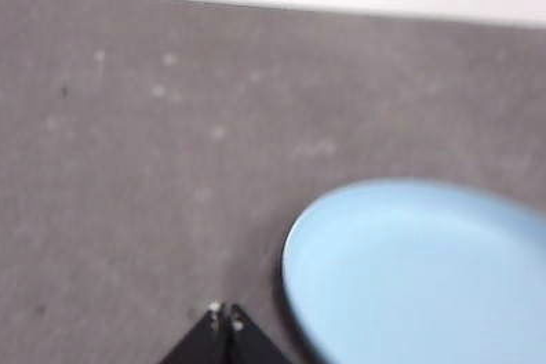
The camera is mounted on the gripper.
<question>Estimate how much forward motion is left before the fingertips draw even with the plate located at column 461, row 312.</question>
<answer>0.176 metres</answer>
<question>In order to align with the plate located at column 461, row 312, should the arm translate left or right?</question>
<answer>right</answer>
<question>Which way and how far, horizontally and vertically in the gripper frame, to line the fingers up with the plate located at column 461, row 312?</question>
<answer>0.125 metres right and 0.101 metres down</answer>
